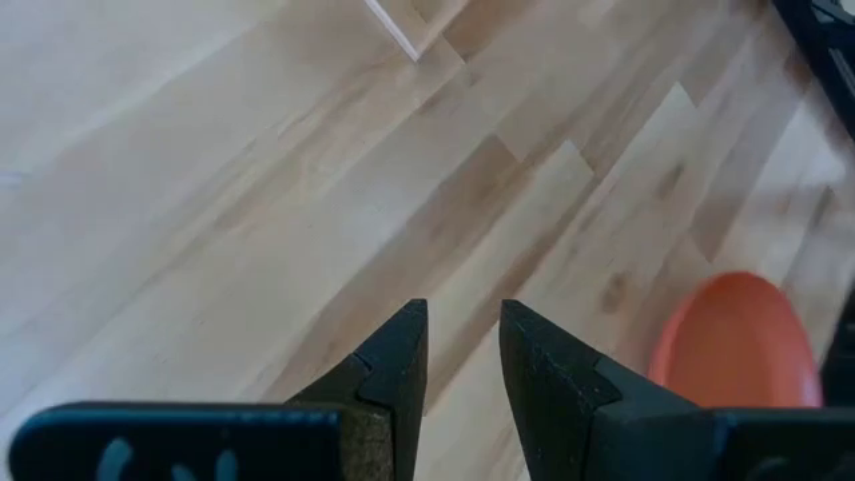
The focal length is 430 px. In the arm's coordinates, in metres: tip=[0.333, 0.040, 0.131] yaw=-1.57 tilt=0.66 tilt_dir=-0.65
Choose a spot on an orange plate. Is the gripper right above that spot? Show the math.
Orange plate: pixel (731, 356)
Going straight down, the gripper lands at: (340, 317)
Offset right in the picture ≈ 0.335 m
Offset up in the picture ≈ -0.036 m
Picture right, in the arm's axes = (cos(yaw), sin(yaw)) = (cos(-1.57), sin(-1.57)) = (0.001, -1.000)
Picture up, in the arm's axes = (-sin(yaw), cos(yaw)) = (1.000, 0.001)
Move = offset right * picture right + offset up * picture up = 0.335 * (0.001, -1.000) + (-0.036) * (1.000, 0.001) = (-0.036, -0.335) m
Target = tip + move = (0.333, 0.040) + (-0.036, -0.335) = (0.297, -0.295) m
Length of the move = sqrt((-0.036)^2 + (-0.335)^2) = 0.337 m
Lined up (within 0.02 m)? 0.337 >= 0.02, so no
